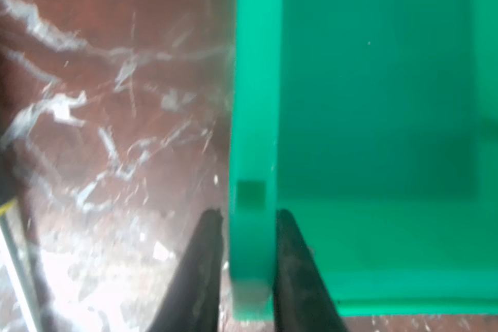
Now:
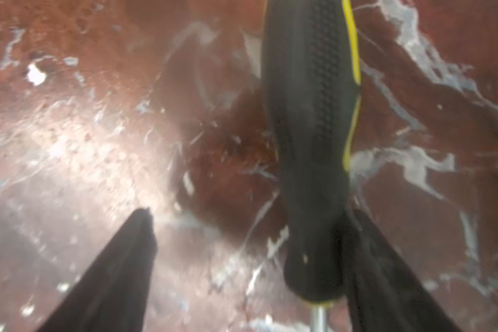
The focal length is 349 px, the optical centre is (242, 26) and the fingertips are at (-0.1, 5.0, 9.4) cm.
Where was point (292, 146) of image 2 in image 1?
out of view
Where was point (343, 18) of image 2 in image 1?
out of view
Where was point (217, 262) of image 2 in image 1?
out of view
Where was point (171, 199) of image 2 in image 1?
out of view
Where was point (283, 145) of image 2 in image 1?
out of view
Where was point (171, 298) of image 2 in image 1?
out of view
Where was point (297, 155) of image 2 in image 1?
out of view
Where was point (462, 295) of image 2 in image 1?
[114, 184]
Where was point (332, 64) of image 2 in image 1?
out of view
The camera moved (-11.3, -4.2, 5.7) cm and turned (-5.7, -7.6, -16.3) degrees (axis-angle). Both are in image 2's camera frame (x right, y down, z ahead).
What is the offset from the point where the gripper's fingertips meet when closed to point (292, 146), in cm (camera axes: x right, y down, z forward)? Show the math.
Same point in image 1: out of view, so can't triangulate
Depth by eye ≈ 8.6 cm
Right of the camera ≈ 1.2 cm
Down from the camera ≈ 2.8 cm
From the fingertips = (right, down, depth) - fingertips = (1.2, 2.8, 8.6) - (-0.1, 5.0, 9.4) = (1.3, -2.2, -0.8) cm
If I closed now, would that point be between the fingertips? no
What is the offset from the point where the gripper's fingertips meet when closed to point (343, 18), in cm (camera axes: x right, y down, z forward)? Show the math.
Same point in image 1: out of view, so can't triangulate
Depth by eye ≈ 8.3 cm
Right of the camera = (x - centre x) · depth / focal length = (343 - 242) · 8.3 / 349 = 2.4 cm
Down from the camera = (y - centre y) · depth / focal length = (18 - 26) · 8.3 / 349 = -0.2 cm
From the fingertips = (right, down, depth) - fingertips = (2.4, -0.2, 8.3) - (-0.1, 5.0, 9.4) = (2.5, -5.2, -1.1) cm
If I closed now, would that point be between the fingertips? no
